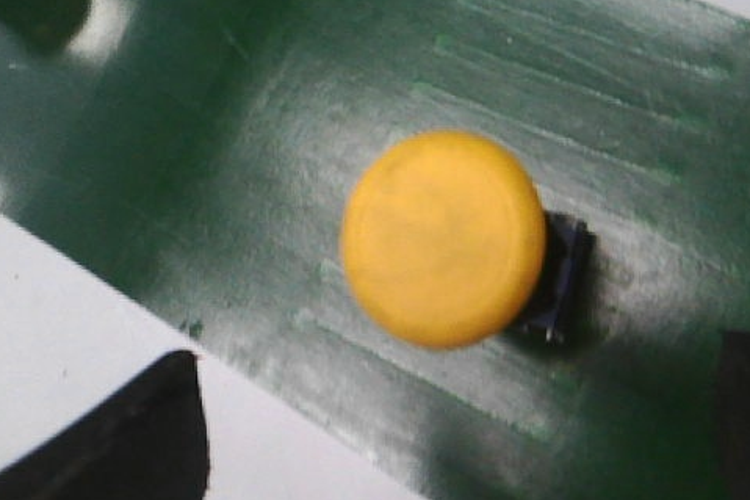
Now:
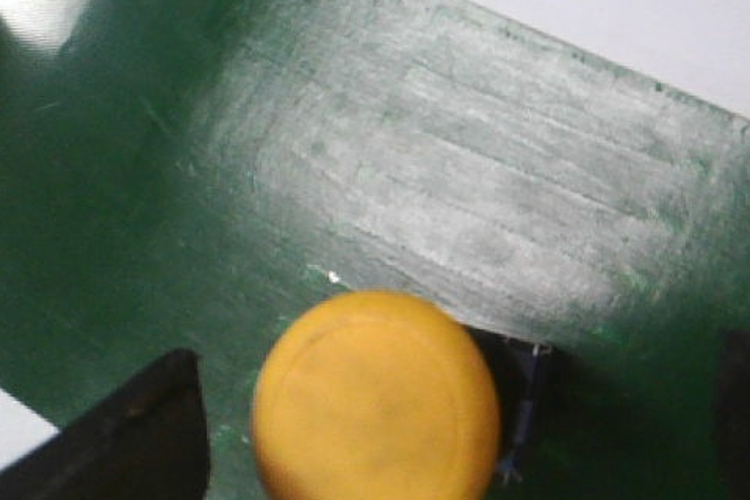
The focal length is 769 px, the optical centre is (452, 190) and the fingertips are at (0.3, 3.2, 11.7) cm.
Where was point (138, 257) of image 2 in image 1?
[222, 165]
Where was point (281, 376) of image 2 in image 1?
[366, 198]
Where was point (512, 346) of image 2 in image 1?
[555, 218]
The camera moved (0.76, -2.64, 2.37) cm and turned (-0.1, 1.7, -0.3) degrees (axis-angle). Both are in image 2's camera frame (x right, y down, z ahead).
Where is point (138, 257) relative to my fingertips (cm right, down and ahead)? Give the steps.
Same point in image 1: (222, 165)
Lens distortion: small
Without the rotation = (222, 165) rotated by (0.1, -1.7, 0.3) degrees = (197, 162)
Shift in y = 162 - 257 = -95 px
Pixels from centre = 162 - 190 = -28 px
Depth = (focal length × move down - pixels from centre × move ahead) / shift = (769 × (-2.64) - (-28) × 2.37) / (-95) = (-2030.16 - (-66.36)) / (-95) = -1963.8 / (-95) = 20.7 cm
Right of the camera = (x - centre x) × depth / focal length = (138 - 452) × 20.7 / 769 = -8.5 cm
Down from the camera = (y - centre y) × depth / focal length = (257 - 190) × 20.7 / 769 = 1.8 cm
From the fingertips = (right, down, depth) - fingertips = (-8.5, 1.8, 20.7) - (0.3, 3.2, 11.7) = (-8.8, -1.4, 9.0) cm
Between the fingers? no
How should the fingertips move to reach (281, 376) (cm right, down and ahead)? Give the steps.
Same point in image 1: (366, 198)
Lens distortion: small
Without the rotation = (366, 198) rotated by (0.1, -1.7, 0.3) degrees = (343, 196)
Shift in y = 196 - 376 = -180 px
Pixels from centre = 196 - 190 = 6 px
Depth = (focal length × move down - pixels from centre × move ahead) / shift = (769 × (-2.64) - 6 × 2.37) / (-180) = (-2030.16 - 14.22) / (-180) = -2044.38 / (-180) = 11.4 cm
Right of the camera = (x - centre x) × depth / focal length = (281 - 452) × 11.4 / 769 = -2.5 cm
Down from the camera = (y - centre y) × depth / focal length = (376 - 190) × 11.4 / 769 = 2.8 cm
From the fingertips = (right, down, depth) - fingertips = (-2.5, 2.8, 11.4) - (0.3, 3.2, 11.7) = (-2.8, -0.4, -0.3) cm
Between the fingers? maybe
